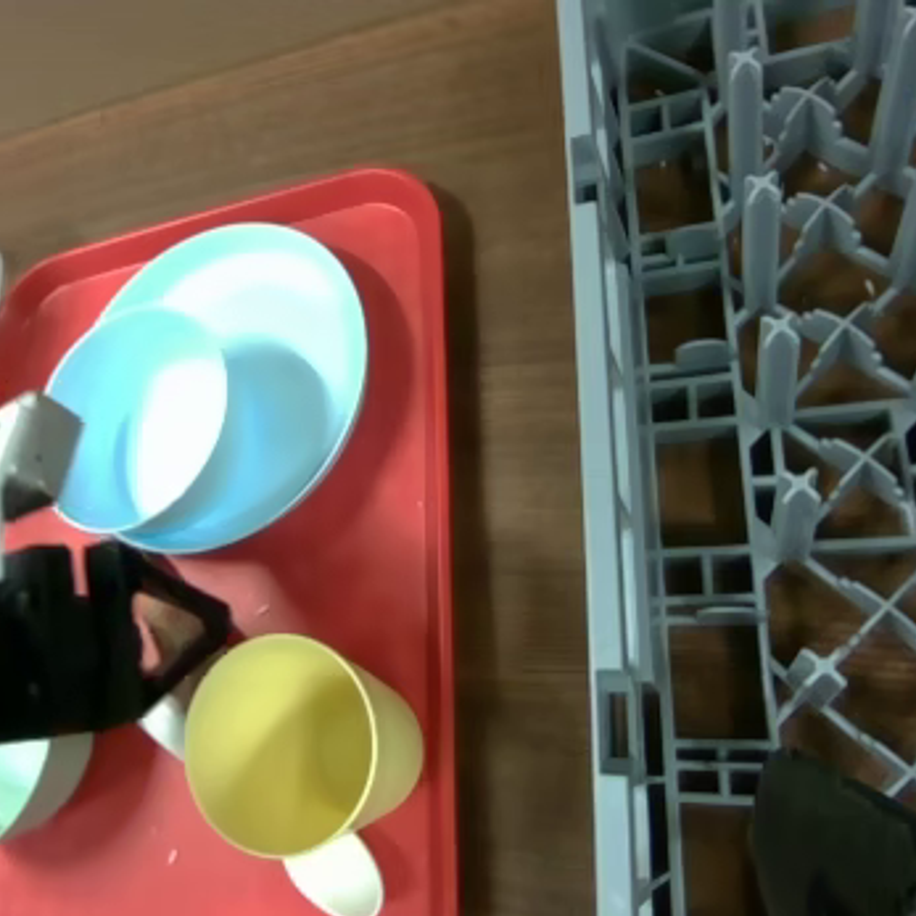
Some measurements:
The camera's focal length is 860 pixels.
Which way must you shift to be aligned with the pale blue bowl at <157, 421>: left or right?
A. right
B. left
B
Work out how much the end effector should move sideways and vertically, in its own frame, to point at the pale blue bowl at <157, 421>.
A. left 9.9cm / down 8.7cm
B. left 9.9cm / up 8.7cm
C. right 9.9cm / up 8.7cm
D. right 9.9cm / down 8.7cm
A
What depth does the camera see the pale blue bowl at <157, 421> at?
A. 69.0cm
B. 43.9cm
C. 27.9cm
B
